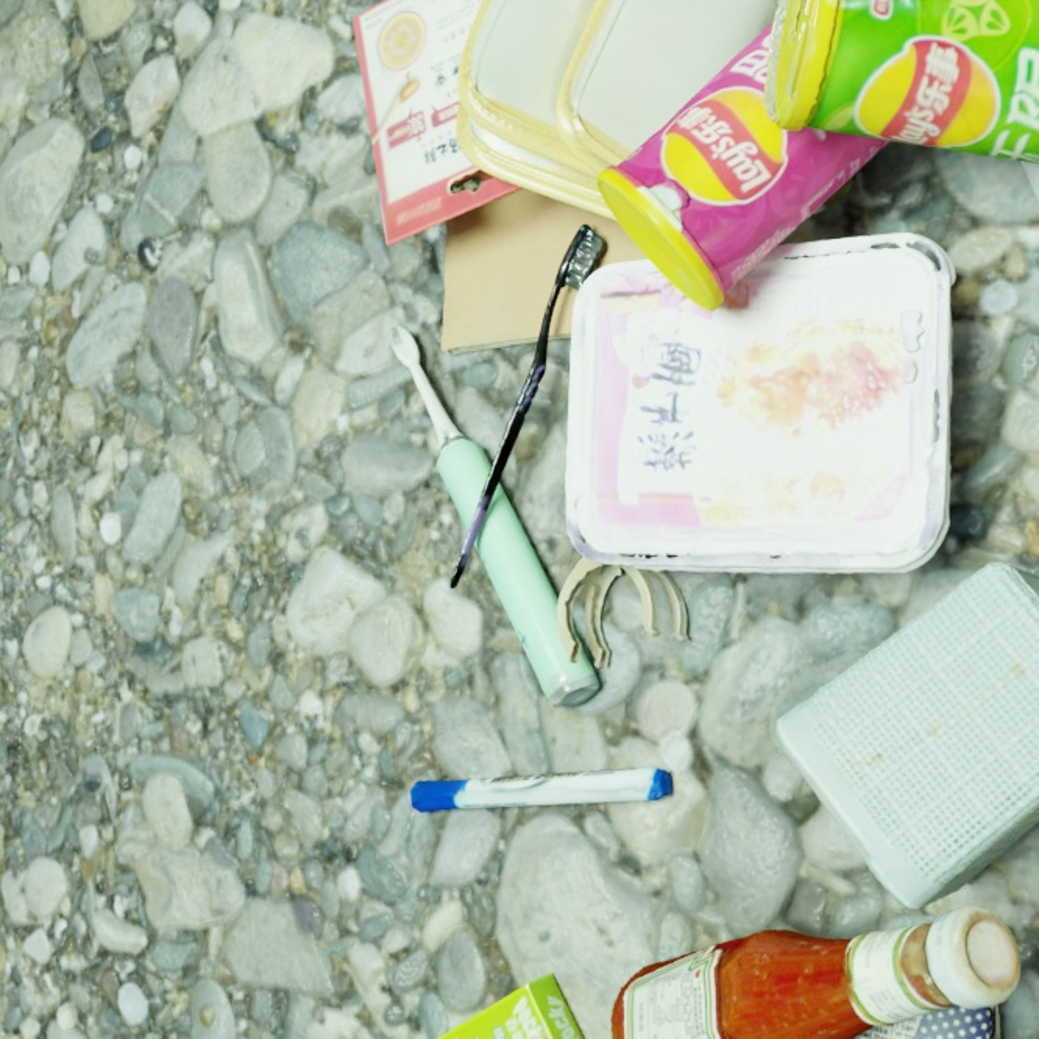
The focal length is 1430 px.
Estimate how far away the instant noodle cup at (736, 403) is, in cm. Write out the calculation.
Endpoints: (566, 403), (951, 403)
Physical span ~ 16.8 cm
Span in the image = 951 - 566 = 385 px
Depth = focal length * physical span / span in the image = 1430 * 16.8 / 385 = 62.4 cm
